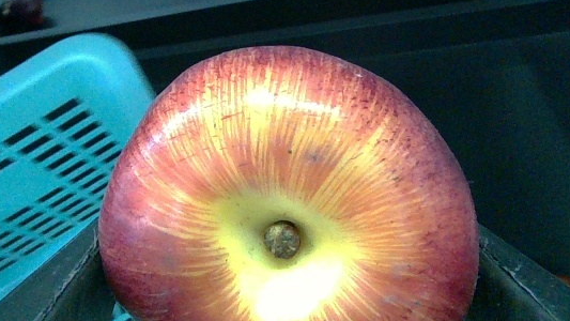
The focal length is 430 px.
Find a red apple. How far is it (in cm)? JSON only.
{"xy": [286, 222], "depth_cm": 7.6}
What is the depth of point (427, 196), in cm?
6.9
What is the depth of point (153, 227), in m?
0.073
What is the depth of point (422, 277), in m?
0.069
